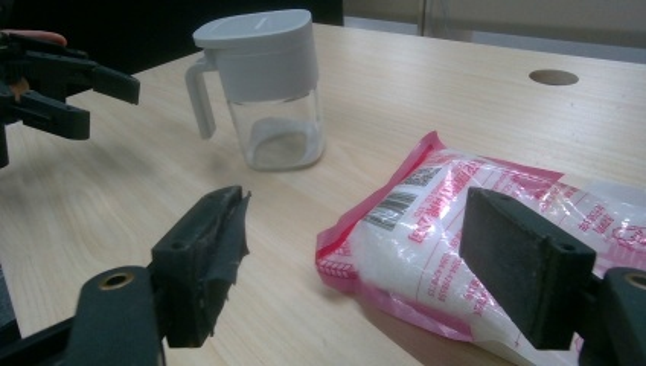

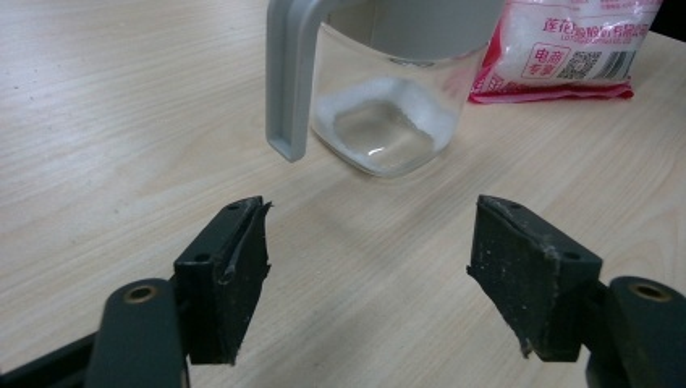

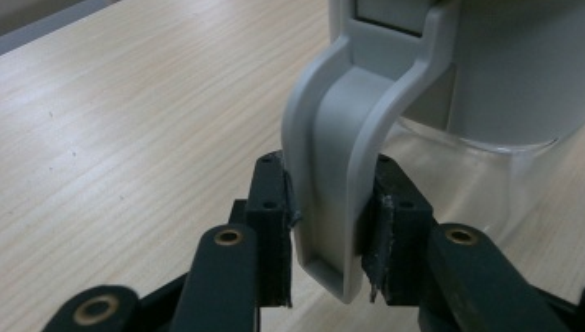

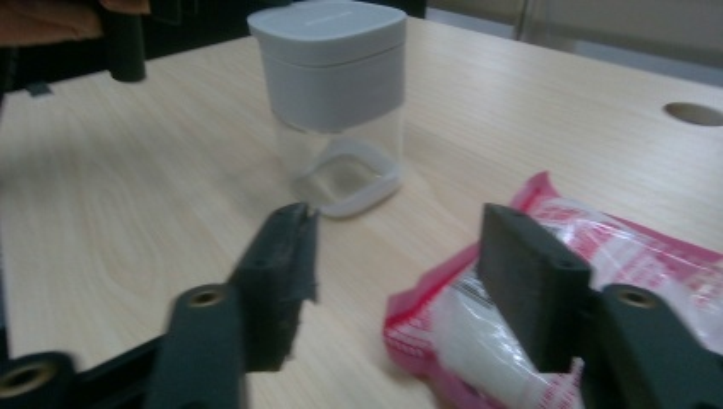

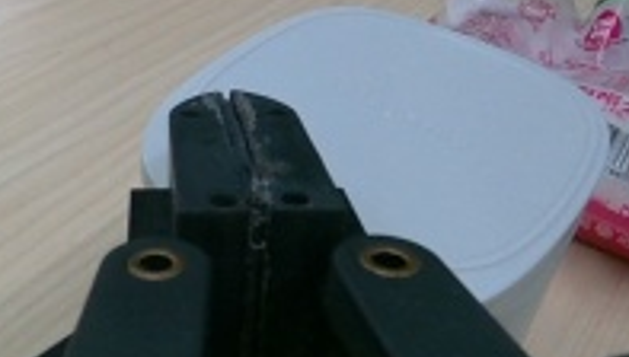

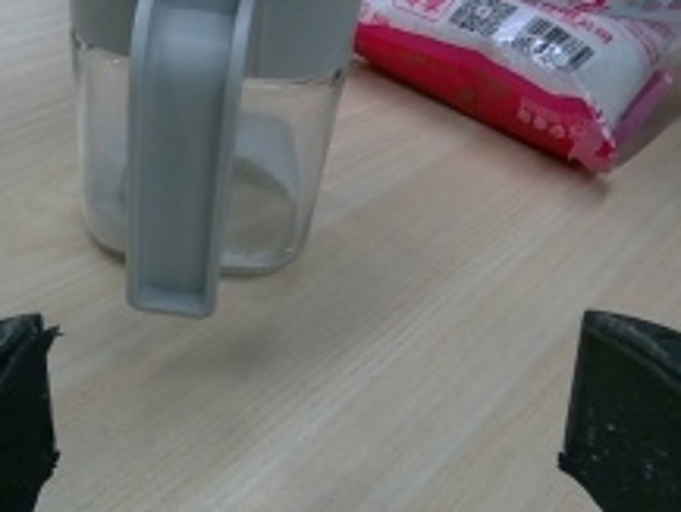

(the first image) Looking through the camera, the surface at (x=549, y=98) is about 13.6 inches away.
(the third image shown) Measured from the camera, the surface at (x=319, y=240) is 3.6 inches away.
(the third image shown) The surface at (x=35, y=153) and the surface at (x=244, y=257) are 8.5 inches apart.
